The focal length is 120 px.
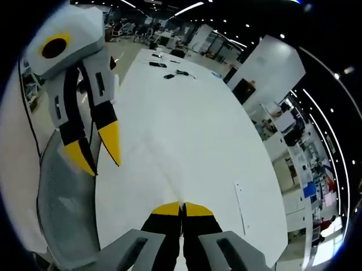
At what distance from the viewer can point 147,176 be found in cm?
37.8

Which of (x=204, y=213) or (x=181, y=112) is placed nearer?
(x=204, y=213)

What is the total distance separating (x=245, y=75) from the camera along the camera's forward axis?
2400 mm

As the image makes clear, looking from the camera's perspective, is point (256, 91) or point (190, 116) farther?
point (256, 91)

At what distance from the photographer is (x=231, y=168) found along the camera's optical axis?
56.7cm

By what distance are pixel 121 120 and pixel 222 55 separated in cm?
662.8

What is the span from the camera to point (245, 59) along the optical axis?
240.0 cm

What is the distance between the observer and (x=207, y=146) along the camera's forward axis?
0.573 m

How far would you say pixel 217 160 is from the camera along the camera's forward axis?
1.809 ft

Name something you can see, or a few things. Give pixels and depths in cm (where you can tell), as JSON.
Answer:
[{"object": "chair", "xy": [62, 209]}, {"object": "white table", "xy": [187, 96], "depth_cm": 75.9}, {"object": "clear plastic zip bag", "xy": [183, 169]}]

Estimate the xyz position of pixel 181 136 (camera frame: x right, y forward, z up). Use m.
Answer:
(0.000, 0.536, 0.035)

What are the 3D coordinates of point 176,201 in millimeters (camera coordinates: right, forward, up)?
(-15, 372, -191)

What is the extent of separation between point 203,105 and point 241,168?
474 mm

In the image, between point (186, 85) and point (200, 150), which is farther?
point (186, 85)

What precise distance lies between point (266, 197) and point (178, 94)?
0.887 meters

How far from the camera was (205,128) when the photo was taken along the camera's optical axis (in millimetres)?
646

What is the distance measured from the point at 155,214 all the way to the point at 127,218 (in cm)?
29.4

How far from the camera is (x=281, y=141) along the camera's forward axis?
166.2 centimetres
